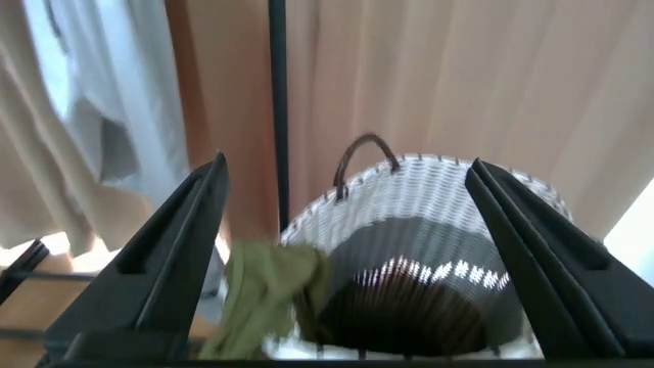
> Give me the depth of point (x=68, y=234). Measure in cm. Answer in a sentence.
From where the picture was taken, point (x=68, y=234) is about 84.4 cm away.
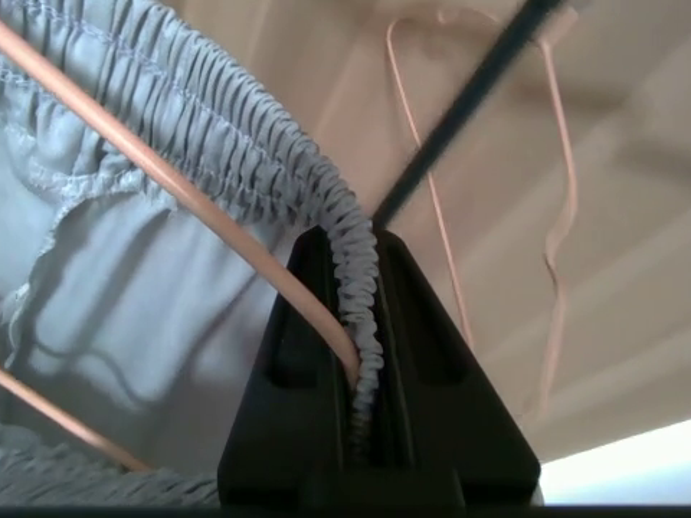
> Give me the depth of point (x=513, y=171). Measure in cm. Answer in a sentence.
From where the picture was taken, point (x=513, y=171) is about 60.7 cm away.
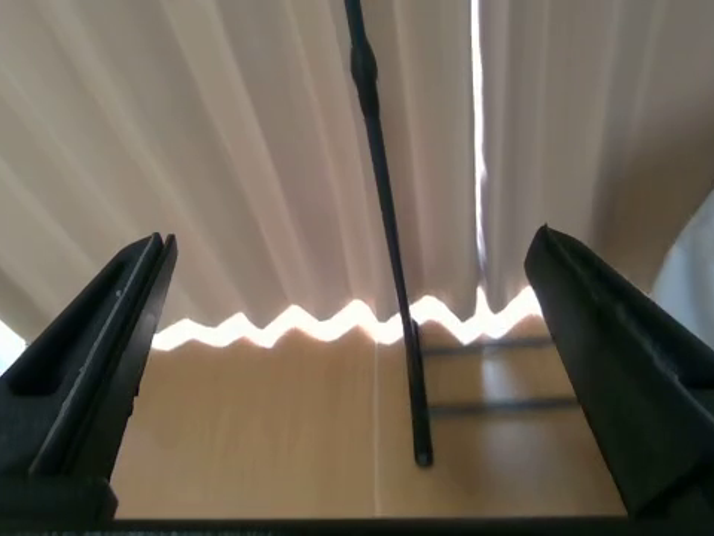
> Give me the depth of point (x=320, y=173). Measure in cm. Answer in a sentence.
From where the picture was taken, point (x=320, y=173) is about 96.6 cm away.
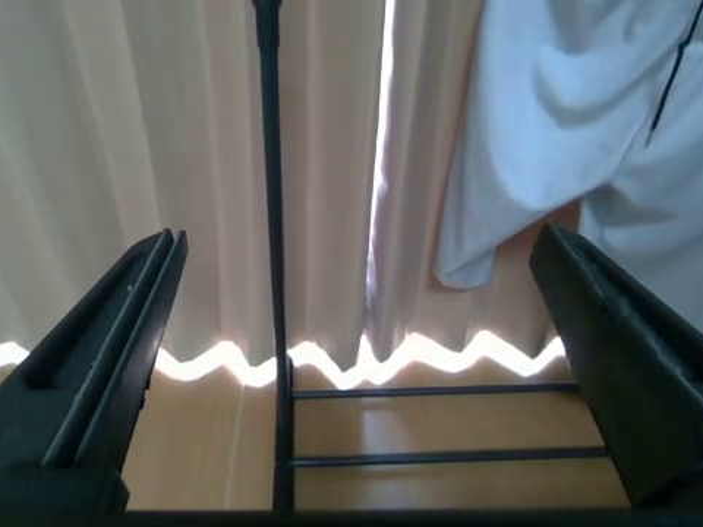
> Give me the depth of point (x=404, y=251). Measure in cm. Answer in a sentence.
From where the picture was taken, point (x=404, y=251) is about 93.8 cm away.
